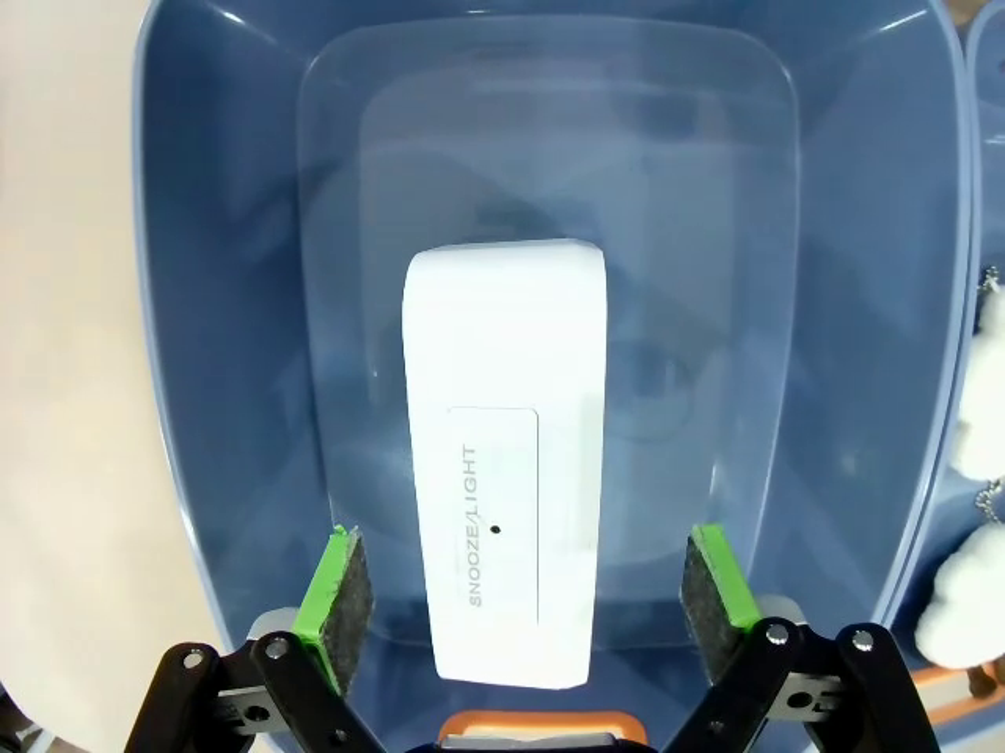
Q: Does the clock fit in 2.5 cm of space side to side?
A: No
